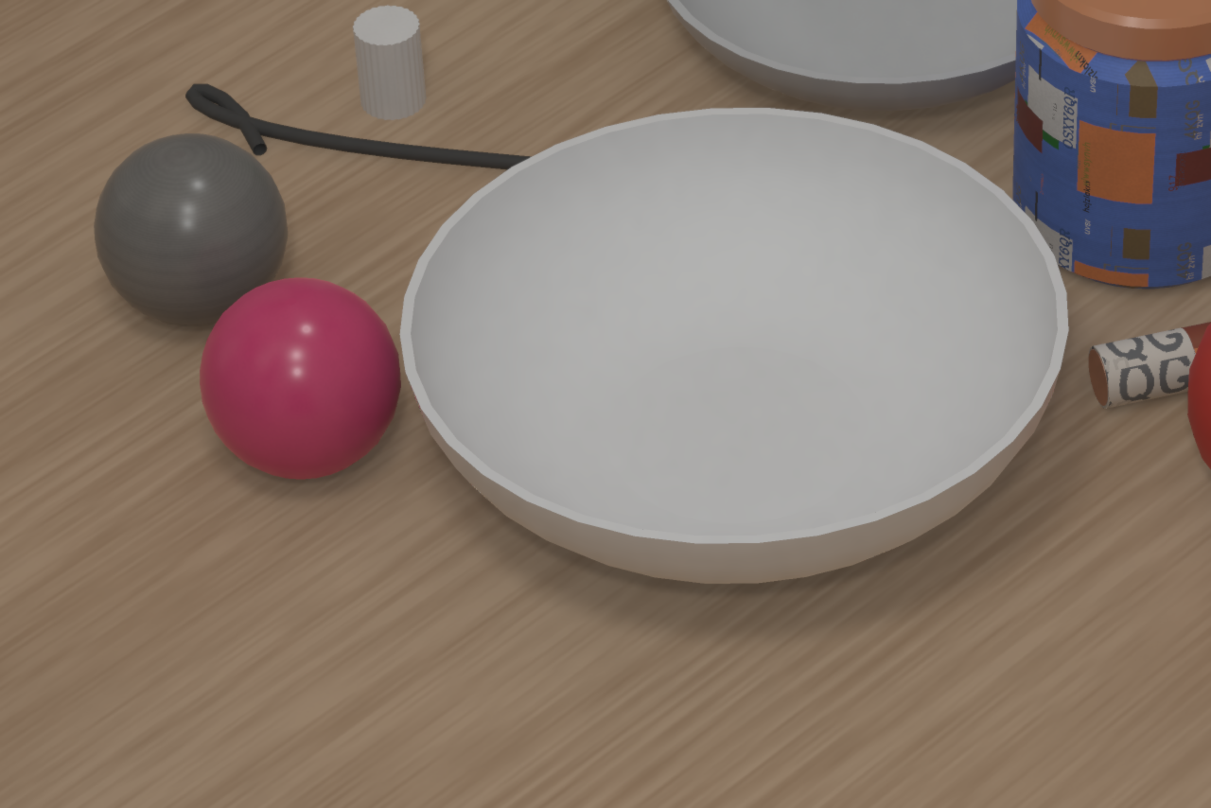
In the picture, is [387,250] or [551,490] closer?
[551,490]

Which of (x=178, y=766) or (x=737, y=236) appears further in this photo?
(x=737, y=236)

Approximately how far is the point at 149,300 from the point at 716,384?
166 mm

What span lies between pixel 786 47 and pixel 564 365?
0.17 metres

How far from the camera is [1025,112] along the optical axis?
1.27 m

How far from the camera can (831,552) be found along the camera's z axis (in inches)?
45.21

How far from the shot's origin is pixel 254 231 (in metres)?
1.26

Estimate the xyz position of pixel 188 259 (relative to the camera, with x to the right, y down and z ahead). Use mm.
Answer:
(-120, -42, 1252)

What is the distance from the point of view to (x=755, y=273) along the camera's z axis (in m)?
1.28

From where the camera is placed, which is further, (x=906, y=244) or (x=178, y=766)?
(x=906, y=244)

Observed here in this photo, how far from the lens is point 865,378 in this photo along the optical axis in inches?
49.32

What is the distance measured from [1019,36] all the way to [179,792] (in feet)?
1.08

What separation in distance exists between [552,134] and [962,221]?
15.6cm

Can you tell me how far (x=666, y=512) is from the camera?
121.5 cm

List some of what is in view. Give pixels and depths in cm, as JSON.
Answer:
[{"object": "cap", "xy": [390, 62], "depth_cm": 134.6}]

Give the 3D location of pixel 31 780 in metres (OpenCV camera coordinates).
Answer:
(-0.152, 0.100, 1.155)

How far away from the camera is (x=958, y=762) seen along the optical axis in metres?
1.15

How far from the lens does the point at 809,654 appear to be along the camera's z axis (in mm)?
1177
